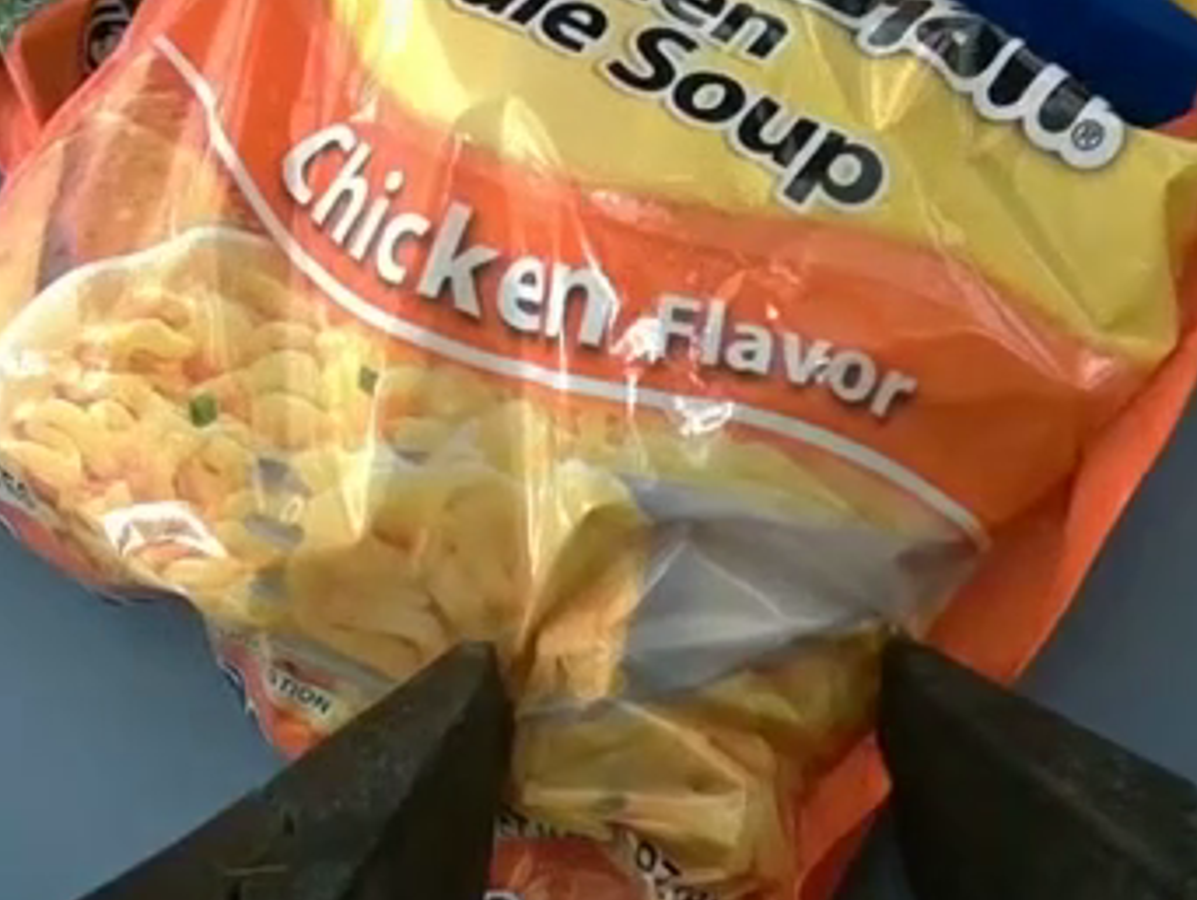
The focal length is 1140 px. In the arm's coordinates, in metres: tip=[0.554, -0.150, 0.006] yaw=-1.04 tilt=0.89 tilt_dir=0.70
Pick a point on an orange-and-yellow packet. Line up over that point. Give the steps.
Orange-and-yellow packet: at (582, 414)
Spot straight below the gripper: (695, 694)
Error right in the picture ≈ -0.006 m
Error up in the picture ≈ 0.017 m
Picture right, in the arm's axes = (cos(yaw), sin(yaw)) = (cos(-1.04), sin(-1.04)) = (0.506, -0.862)
Picture up, in the arm's axes = (-sin(yaw), cos(yaw)) = (0.862, 0.506)
Move = error right * picture right + error up * picture up = -0.006 * (0.506, -0.862) + 0.017 * (0.862, 0.506) = (0.012, 0.014) m
Target = tip + move = (0.554, -0.150) + (0.012, 0.014) = (0.566, -0.136) m
Distance to move = sqrt(0.012^2 + 0.014^2) = 0.018 m
Lined up already (within 0.02 m)? 0.018 < 0.02, so yes
